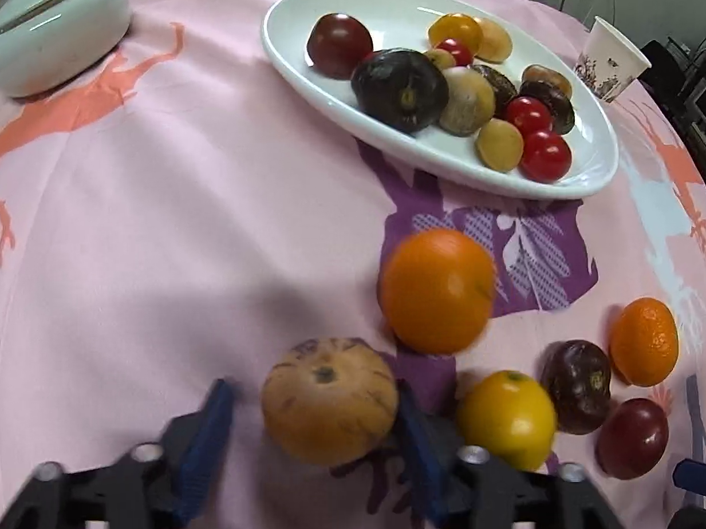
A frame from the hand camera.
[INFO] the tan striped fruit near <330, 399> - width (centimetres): 4.0
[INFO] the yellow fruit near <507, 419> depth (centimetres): 9.2
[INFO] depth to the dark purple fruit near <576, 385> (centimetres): 10.7
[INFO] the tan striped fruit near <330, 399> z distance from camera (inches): 3.6
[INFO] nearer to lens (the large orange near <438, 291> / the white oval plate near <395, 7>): large orange
